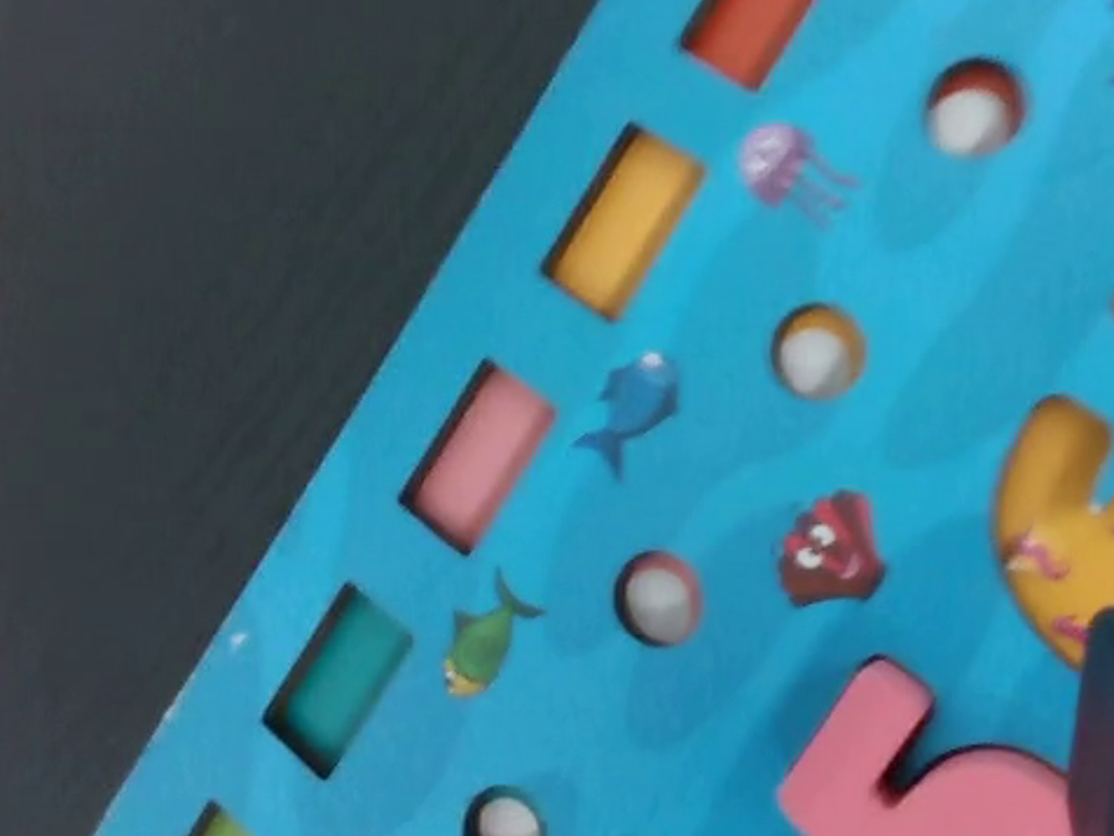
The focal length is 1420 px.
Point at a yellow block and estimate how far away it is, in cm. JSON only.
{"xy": [626, 218], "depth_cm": 18.6}
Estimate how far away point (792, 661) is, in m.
0.167
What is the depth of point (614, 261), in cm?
18.5
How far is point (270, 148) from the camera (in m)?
0.220
